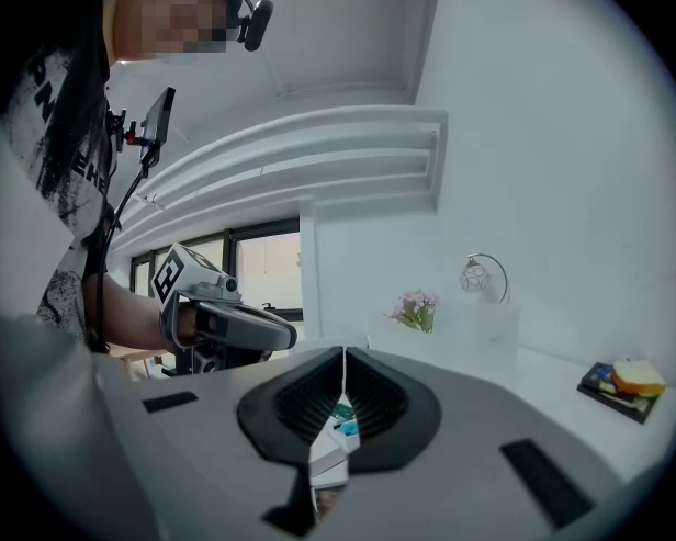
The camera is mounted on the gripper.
> Which object has the greater depth, the point at (350,357) or the point at (312,145)? Answer in JSON.
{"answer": "point at (312,145)"}
> More than 700 mm between the camera and the point at (311,328)? Answer in JSON.
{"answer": true}
> How much distance lies between the point at (273,136) and the point at (349,171), point to point in millimeters? Answer in JSON.
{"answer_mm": 645}
> How far back from the lens is the point at (273,136) in millimeters? Answer in JSON.
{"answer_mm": 827}
> camera to the point at (349,171) distance pls
Use millimeters. Answer in JSON.
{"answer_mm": 1237}
> Roughly how far is the point at (350,357) from the point at (359,307) in the actual scene in millimeters? Answer in JSON.
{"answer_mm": 1045}
> What distance separates the point at (312,145) from the point at (311,328) in millimeters? Answer in JSON.
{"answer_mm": 1245}
> What distance is the point at (359,307) from the camera at in millimeters? Answer in JSON.
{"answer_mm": 1112}
